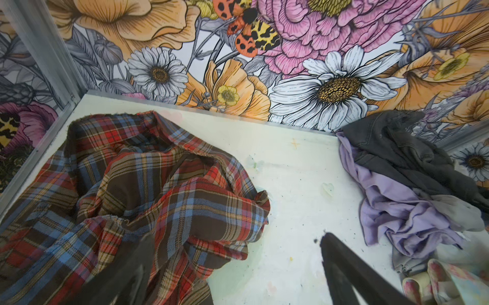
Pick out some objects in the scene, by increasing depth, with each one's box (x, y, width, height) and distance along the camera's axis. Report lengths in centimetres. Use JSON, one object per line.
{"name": "plaid flannel shirt", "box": [0, 112, 270, 192], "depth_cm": 20.8}
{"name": "purple cloth", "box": [336, 132, 127, 126], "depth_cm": 35.0}
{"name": "gray cloth", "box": [392, 246, 39, 31], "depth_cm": 35.1}
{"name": "floral fabric", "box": [47, 0, 442, 142], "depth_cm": 39.7}
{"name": "gray cloth", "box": [342, 110, 147, 103], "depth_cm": 46.3}

